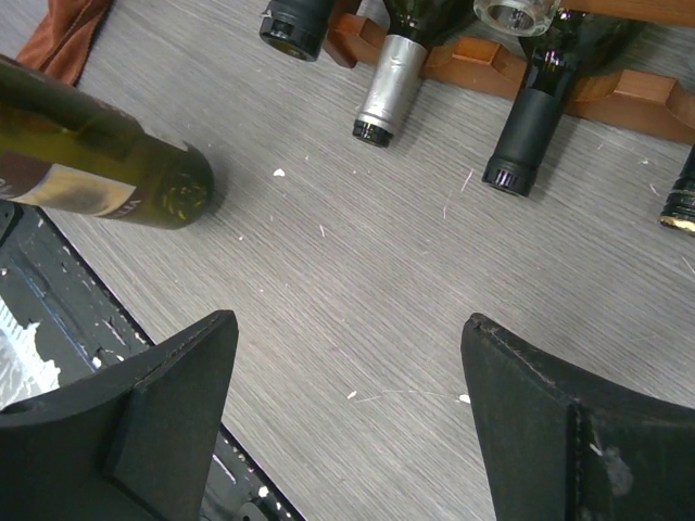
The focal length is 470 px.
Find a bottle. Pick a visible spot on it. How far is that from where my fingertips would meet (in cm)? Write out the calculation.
Where the fingertips would meet: pixel (345, 323), depth ≈ 14.9 cm
Bottle: pixel (10, 138), depth ≈ 23.1 cm
Ahead = object depth − fingertip depth = 23.1 − 14.9 = 8.2 cm
Right of the fingertips ≈ -16.8 cm
Down from the fingertips ≈ -8.2 cm
Total distance = √(ahead² + right² + down²) = √(8.2² + (-16.8)² + (-8.2)²) = 20.4 cm
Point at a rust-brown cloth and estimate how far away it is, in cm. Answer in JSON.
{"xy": [54, 51], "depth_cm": 50.3}
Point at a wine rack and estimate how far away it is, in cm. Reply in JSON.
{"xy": [633, 100], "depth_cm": 24.8}
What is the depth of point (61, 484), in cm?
6.3
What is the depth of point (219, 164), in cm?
41.1
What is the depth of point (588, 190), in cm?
28.7
